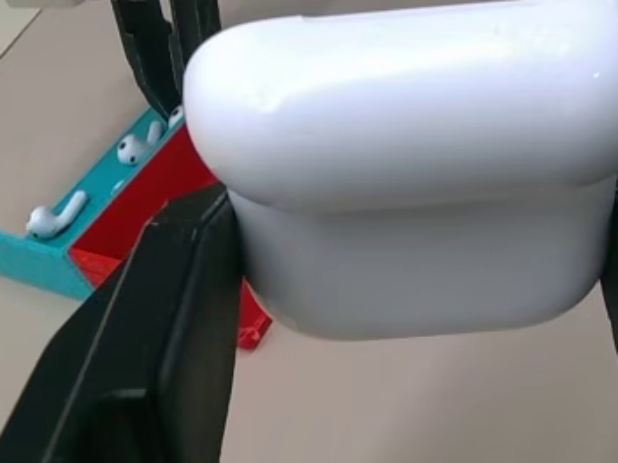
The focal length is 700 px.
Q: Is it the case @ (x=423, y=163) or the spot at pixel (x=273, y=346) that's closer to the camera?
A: case @ (x=423, y=163)
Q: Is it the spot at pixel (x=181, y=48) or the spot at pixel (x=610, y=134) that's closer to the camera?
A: spot at pixel (x=610, y=134)
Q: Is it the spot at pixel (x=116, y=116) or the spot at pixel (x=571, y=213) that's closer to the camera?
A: spot at pixel (x=571, y=213)
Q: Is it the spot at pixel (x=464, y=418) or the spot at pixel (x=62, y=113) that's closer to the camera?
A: spot at pixel (x=464, y=418)
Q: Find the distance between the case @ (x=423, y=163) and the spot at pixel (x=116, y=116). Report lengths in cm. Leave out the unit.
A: 33.8
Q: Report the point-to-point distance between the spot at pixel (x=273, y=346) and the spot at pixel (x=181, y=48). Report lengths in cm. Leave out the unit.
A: 14.9
